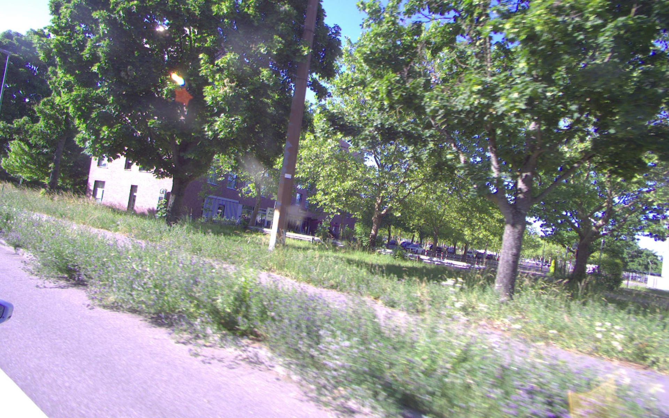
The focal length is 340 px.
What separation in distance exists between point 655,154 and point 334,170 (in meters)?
16.0

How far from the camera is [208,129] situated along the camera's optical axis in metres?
10.3

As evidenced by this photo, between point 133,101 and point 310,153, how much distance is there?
11.6 metres

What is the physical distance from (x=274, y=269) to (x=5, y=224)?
6.24 metres

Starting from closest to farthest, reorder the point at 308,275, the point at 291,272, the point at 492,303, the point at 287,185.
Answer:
the point at 492,303
the point at 308,275
the point at 291,272
the point at 287,185

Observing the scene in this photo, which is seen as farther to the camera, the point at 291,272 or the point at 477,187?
the point at 291,272

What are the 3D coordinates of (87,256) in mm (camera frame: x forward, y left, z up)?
(5185, 3751, -553)

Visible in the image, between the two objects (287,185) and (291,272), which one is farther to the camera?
(287,185)

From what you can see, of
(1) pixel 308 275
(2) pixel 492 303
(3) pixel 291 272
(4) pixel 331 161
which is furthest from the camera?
(4) pixel 331 161

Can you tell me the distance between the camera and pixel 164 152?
1441cm

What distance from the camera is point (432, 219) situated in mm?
32095

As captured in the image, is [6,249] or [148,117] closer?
[6,249]

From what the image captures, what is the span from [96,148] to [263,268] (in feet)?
23.5

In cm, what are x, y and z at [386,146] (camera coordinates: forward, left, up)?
(834, -123, 168)

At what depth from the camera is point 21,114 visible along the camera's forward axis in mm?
24494

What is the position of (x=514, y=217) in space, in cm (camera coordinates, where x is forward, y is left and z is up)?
(734, -381, 2)

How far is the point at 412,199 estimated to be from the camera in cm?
3257

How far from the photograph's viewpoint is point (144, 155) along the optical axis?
12.1m

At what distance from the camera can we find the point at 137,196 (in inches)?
1541

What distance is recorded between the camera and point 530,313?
6.99 m

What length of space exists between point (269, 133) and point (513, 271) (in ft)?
27.2

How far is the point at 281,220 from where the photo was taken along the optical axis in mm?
10678

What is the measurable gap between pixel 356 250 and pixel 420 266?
4288mm
